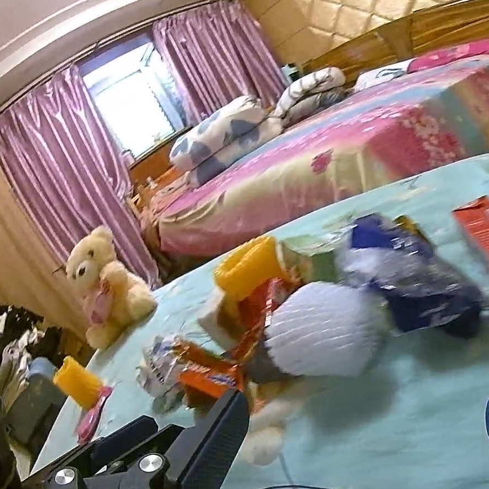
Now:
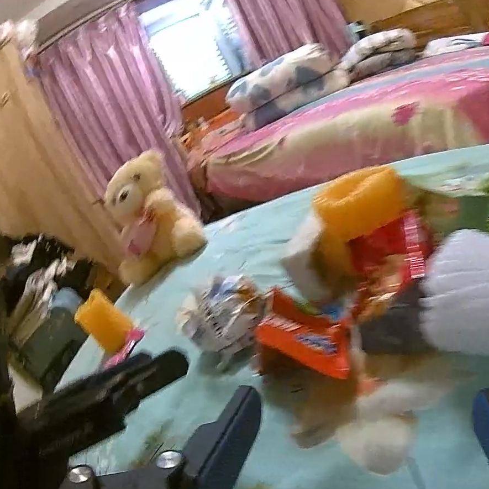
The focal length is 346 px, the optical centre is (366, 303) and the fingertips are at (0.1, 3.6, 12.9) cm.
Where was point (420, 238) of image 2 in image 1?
[275, 295]
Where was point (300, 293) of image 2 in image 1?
[217, 345]
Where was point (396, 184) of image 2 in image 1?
[272, 251]
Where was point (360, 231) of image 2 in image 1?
[245, 293]
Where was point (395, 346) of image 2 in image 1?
[266, 376]
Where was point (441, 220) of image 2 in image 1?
[307, 274]
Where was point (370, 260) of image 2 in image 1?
[255, 314]
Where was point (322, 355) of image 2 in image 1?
[226, 388]
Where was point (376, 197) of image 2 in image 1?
[253, 265]
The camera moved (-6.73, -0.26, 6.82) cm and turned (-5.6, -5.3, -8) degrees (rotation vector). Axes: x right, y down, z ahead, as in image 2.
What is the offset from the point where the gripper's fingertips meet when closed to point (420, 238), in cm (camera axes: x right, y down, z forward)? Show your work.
Same point in image 1: (275, 295)
Lens distortion: small
Without the rotation = (275, 295) rotated by (5.6, 5.3, 8) degrees = (312, 251)
Parallax in x = 312 − 420 = -108 px
Pixels from centre = 312 − 366 = -54 px
Depth = (focal length × move right − pixels from centre × move ahead) / parallax = (346 × (-6.73) − (-54) × 6.82) / (-108) = (-2328.58 − (-368.28)) / (-108) = -1960.3 / (-108) = 18.2 cm
Right of the camera = (x − centre x) × depth / focal length = (420 − 366) × 18.2 / 346 = 2.8 cm
Down from the camera = (y − centre y) × depth / focal length = (238 − 303) × 18.2 / 346 = -3.4 cm
From the fingertips = (right, down, depth) − fingertips = (2.8, -3.4, 18.2) − (0.1, 3.6, 12.9) = (2.7, -7.0, 5.3) cm
Would the fingertips close on that exact spot? no
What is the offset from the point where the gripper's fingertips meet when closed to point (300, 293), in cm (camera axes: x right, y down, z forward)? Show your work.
Same point in image 1: (217, 345)
Lens distortion: too large to triangulate
Depth ≈ 26.5 cm
Right of the camera = (x − centre x) × depth / focal length = (300 − 366) × 26.5 / 346 = -5.1 cm
Down from the camera = (y − centre y) × depth / focal length = (293 − 303) × 26.5 / 346 = -0.8 cm
From the fingertips = (right, down, depth) − fingertips = (-5.1, -0.8, 26.5) − (0.1, 3.6, 12.9) = (-5.2, -4.4, 13.6) cm
Would the fingertips close on that exact spot? no
